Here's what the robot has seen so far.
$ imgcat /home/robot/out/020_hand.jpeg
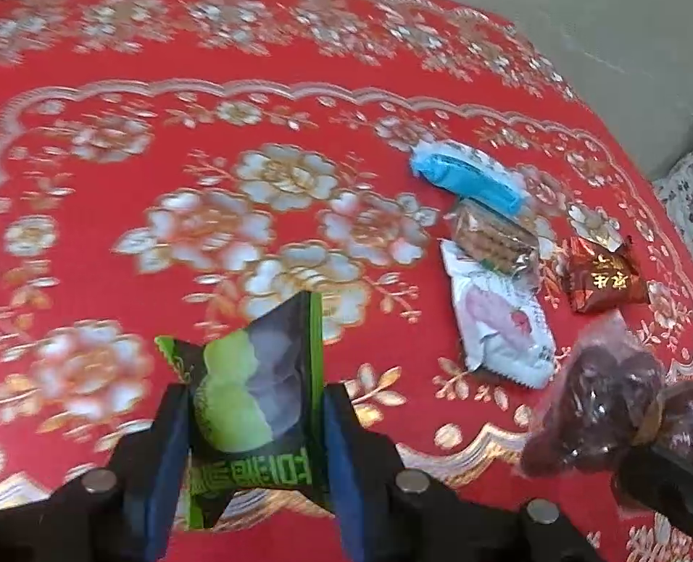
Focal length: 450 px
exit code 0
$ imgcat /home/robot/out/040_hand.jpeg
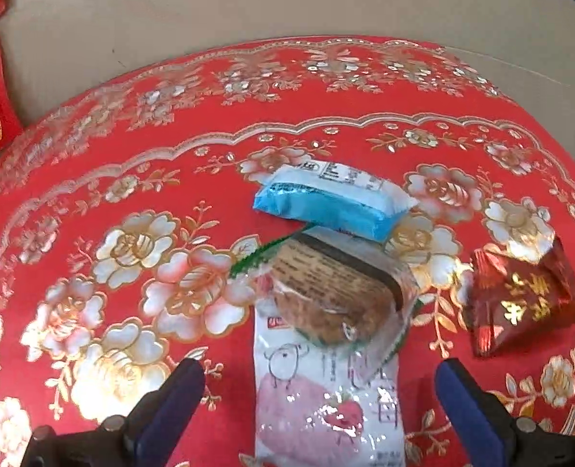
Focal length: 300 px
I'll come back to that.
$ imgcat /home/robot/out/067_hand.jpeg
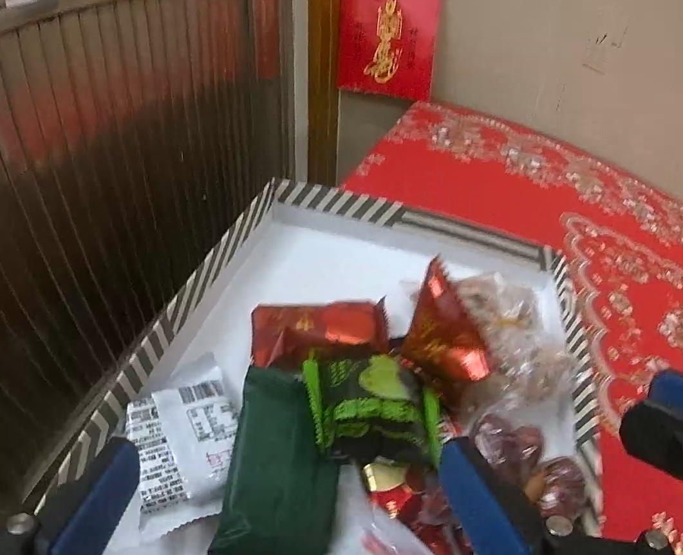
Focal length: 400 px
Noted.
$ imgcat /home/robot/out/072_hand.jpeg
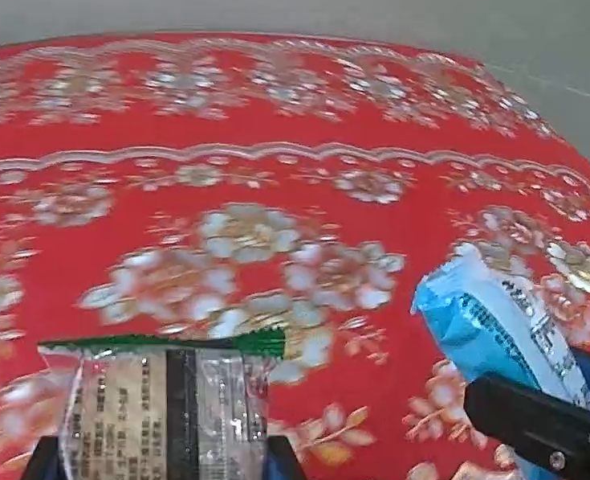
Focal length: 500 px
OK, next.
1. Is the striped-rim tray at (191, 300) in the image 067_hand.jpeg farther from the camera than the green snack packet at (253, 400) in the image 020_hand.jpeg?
yes
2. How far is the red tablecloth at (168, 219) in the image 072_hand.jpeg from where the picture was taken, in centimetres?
28.5cm
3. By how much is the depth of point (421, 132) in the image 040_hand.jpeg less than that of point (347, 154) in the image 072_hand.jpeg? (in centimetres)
16.1cm
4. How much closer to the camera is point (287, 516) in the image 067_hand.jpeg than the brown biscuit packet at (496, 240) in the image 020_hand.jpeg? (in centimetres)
9.8cm
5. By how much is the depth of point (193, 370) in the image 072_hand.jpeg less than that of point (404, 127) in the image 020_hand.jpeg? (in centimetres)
20.3cm
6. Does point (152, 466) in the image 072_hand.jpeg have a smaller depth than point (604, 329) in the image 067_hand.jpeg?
yes
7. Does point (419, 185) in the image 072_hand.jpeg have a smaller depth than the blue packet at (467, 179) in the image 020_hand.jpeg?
no
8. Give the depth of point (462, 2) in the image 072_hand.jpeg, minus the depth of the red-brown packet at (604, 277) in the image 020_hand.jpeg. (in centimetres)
39.5cm
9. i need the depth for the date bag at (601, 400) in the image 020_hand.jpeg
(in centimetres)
11.9cm
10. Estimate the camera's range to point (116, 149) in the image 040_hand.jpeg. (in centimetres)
24.3cm
